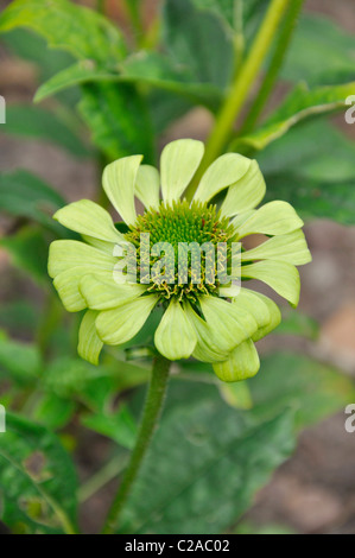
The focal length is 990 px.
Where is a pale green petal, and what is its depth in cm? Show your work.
Location: (122, 185)
Edges: (122, 158), (127, 223)
Apparent span = sqrt((127 - 122)^2 + (223 - 158)^2) = 65 px
Actual span ≈ 2.0 cm
Distance from the camera = focal length * actual span / apparent span = 990 * 2.0 / 65 = 30.5 cm
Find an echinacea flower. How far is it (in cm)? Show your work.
Location: (177, 224)
Edges: (49, 258), (310, 260)
Apparent span = sqrt((310 - 49)^2 + (260 - 258)^2) = 261 px
Actual span ≈ 7.6 cm
Distance from the camera = focal length * actual span / apparent span = 990 * 7.6 / 261 = 28.8 cm
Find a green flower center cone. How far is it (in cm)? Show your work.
Location: (181, 248)
Edges: (153, 291), (208, 204)
Apparent span = sqrt((208 - 153)^2 + (291 - 204)^2) = 103 px
Actual span ≈ 3.1 cm
Distance from the camera = focal length * actual span / apparent span = 990 * 3.1 / 103 = 29.8 cm
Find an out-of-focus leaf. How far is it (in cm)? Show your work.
Location: (137, 73)
Edges: (46, 82), (220, 92)
Apparent span = sqrt((220 - 46)^2 + (92 - 82)^2) = 174 px
Actual span ≈ 6.7 cm
Distance from the camera = focal length * actual span / apparent span = 990 * 6.7 / 174 = 38.1 cm
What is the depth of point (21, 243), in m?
0.462
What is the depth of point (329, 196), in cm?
37.7
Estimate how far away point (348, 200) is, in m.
0.371
